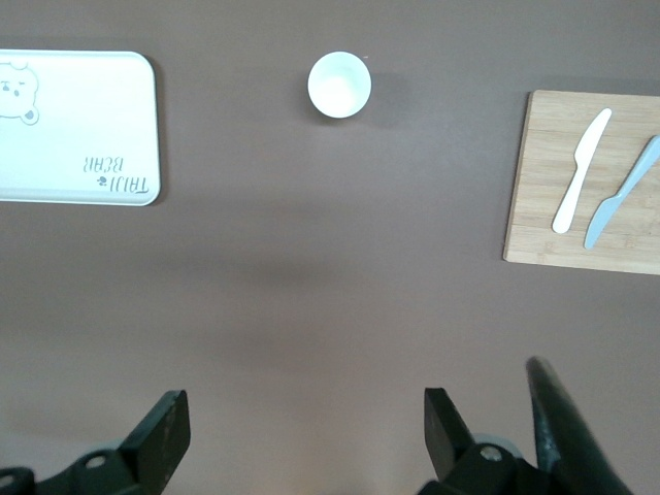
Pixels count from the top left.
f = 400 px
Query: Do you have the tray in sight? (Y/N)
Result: Y.
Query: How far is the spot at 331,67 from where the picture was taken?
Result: 50.3 cm.
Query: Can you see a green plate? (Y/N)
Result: N.
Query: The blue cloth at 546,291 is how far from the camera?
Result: Blue cloth not found.
